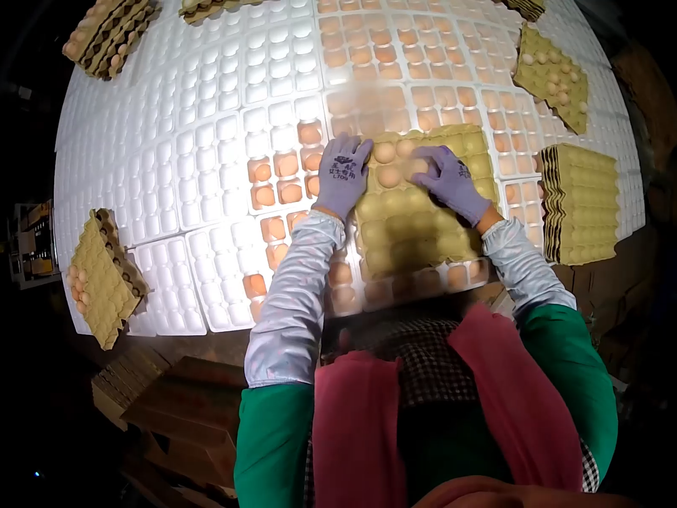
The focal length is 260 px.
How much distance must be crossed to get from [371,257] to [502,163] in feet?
1.338

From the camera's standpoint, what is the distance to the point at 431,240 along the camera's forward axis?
507 mm

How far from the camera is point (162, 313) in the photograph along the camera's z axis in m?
0.553

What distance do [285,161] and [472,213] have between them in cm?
39.4

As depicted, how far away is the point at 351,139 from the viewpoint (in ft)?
1.447

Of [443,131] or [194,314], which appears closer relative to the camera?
[443,131]

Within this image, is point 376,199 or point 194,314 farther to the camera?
point 194,314

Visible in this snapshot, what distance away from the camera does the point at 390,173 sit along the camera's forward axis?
47.1 cm

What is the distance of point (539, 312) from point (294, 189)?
1.663 ft

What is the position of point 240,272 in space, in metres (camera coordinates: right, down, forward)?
(-0.216, 0.040, 0.541)

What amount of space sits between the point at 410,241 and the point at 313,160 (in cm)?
27.5

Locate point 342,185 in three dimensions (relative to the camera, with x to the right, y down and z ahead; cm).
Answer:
(0.6, -10.7, 40.0)

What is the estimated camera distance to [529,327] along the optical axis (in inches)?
10.86

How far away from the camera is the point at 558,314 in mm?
249

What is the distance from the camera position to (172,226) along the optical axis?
1.735 ft

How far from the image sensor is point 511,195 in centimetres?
52.8

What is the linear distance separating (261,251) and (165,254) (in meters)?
0.263

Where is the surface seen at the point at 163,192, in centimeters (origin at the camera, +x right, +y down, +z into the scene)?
(-44.0, -14.6, 52.7)

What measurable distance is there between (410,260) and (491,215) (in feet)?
0.667

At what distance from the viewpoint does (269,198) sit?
54.6 centimetres
